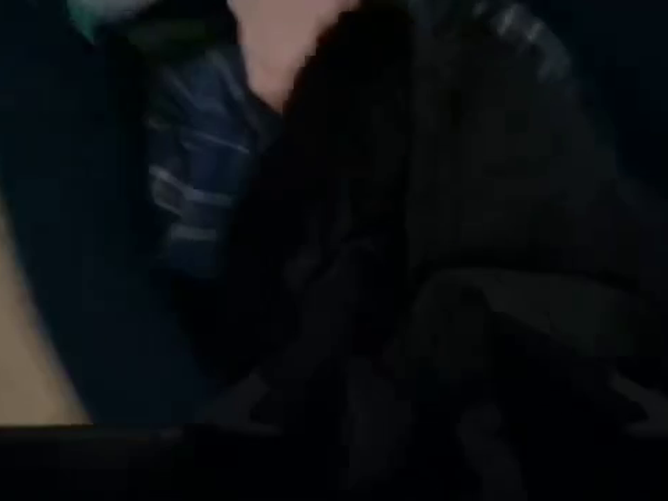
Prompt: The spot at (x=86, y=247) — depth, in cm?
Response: 20.4 cm

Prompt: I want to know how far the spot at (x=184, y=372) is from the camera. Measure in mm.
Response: 202 mm

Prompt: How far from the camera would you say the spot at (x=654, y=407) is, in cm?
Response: 5.9 cm

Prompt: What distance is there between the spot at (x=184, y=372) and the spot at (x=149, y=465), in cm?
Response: 17.5 cm

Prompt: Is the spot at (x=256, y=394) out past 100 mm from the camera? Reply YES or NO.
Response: NO

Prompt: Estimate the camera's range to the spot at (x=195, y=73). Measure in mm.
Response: 271 mm

